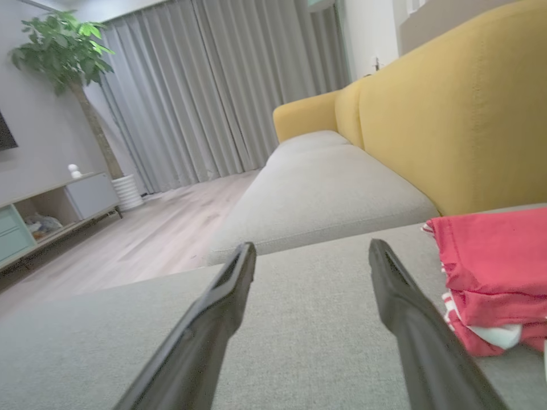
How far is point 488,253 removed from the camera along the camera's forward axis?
8.97 inches

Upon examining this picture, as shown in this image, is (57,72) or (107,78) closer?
(57,72)

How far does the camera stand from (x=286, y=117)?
284.9cm

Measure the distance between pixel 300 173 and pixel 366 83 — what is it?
0.665 metres

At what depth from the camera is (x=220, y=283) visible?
0.092 m

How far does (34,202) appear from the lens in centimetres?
257.3

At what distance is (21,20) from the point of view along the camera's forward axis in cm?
291.8

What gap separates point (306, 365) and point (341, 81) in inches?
147.49

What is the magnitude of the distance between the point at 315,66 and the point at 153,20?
6.372 ft

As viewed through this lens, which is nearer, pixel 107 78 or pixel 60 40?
pixel 60 40

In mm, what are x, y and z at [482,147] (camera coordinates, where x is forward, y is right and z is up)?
(479, 383, 108)

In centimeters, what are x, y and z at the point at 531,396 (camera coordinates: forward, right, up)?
(14.7, 16.6, -12.3)

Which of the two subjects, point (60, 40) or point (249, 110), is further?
point (249, 110)

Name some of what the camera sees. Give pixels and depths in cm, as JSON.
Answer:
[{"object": "low cabinet", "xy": [6, 238], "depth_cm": 194.1}]

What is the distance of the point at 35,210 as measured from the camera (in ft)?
8.390

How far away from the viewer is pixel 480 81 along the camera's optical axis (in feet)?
1.491

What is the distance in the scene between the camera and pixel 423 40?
127.6 centimetres

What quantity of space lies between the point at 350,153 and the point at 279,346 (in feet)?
3.515
